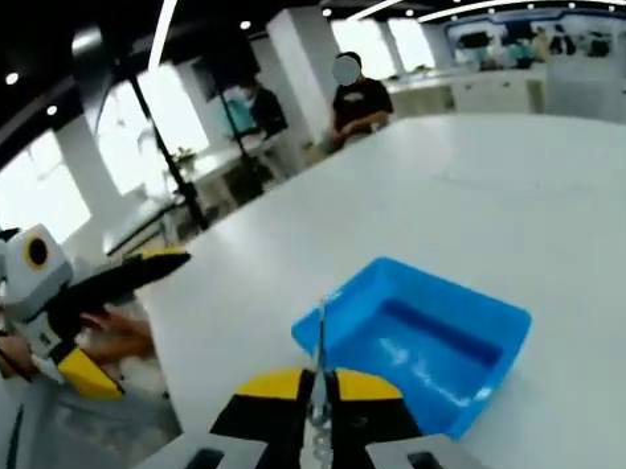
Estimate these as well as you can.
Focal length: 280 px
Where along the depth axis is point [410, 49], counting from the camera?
16.1 ft

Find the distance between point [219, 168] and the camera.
6.7 ft

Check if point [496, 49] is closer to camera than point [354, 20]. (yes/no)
Yes

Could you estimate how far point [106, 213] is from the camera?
10.4 ft

